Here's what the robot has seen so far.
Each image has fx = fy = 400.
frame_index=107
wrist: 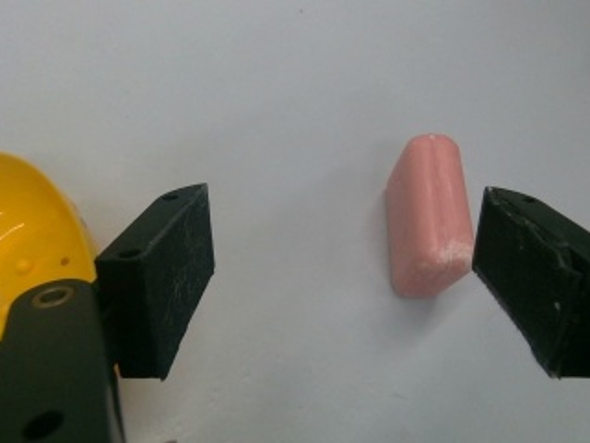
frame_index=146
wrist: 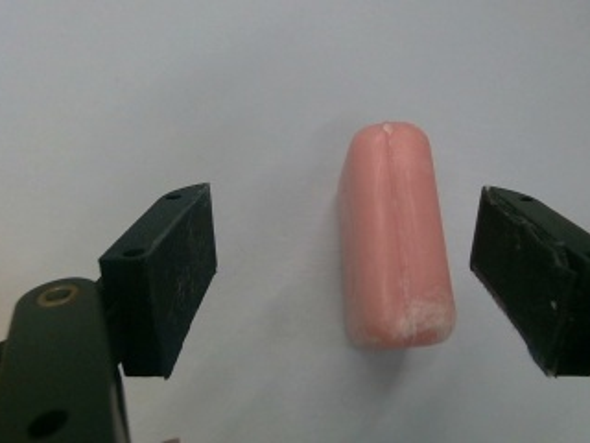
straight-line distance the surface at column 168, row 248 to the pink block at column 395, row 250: 7.2 cm
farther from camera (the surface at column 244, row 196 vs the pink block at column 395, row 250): the surface at column 244, row 196
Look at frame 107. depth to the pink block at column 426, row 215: 18.7 cm
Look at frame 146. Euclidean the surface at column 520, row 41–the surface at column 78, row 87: 24.3 cm
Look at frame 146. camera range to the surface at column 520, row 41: 22.0 cm
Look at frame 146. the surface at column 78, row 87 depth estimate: 21.0 cm
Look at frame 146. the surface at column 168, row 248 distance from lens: 8.3 cm
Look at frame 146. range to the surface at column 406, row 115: 20.5 cm
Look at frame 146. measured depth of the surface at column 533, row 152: 19.8 cm
